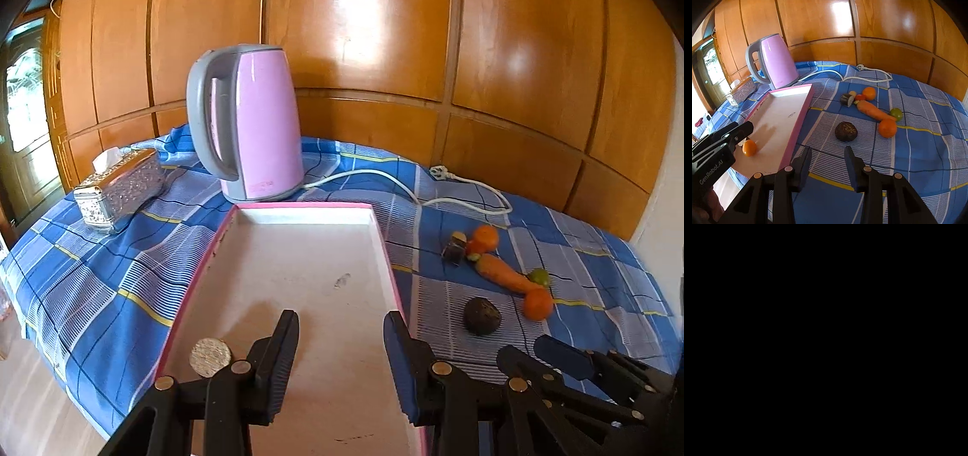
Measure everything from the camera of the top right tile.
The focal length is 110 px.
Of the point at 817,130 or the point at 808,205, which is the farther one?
the point at 817,130

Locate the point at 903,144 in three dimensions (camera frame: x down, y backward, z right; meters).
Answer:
(0.050, -0.173, 0.154)

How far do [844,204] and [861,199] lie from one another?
26mm

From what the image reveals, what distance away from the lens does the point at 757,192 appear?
0.046 metres

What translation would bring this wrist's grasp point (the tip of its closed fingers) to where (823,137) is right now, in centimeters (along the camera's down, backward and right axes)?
(-0.2, -8.4, -1.0)

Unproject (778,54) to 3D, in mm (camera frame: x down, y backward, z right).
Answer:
(-247, -312, -184)

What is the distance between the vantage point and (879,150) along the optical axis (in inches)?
6.92

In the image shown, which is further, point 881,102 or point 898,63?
point 898,63

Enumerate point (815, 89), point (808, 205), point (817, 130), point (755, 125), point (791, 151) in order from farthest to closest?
point (815, 89), point (755, 125), point (817, 130), point (791, 151), point (808, 205)

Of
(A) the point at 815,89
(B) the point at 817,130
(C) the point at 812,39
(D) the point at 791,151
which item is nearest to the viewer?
(D) the point at 791,151

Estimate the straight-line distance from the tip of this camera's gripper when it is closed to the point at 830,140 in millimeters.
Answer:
77

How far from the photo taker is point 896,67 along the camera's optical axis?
368 millimetres

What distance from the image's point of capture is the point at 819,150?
7.57 inches

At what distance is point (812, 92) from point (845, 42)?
30.2 cm

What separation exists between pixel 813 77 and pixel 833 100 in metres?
0.189

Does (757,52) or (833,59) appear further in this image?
(833,59)

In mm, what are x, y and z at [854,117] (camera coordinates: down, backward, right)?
(-7, -245, 61)

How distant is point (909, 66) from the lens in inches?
13.15

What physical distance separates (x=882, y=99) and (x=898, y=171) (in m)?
0.210

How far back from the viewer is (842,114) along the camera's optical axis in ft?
0.835

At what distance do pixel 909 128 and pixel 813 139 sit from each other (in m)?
0.223

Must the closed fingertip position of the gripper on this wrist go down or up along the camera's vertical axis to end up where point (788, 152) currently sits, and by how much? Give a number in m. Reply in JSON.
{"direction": "down", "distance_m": 0.019}

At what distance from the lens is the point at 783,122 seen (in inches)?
10.14

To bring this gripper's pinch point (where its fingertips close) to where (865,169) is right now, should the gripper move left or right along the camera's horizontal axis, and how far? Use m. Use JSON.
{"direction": "right", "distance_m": 0.028}

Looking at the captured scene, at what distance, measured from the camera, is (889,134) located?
177 mm

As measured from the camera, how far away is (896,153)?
163 millimetres

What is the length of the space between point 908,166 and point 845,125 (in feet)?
0.486
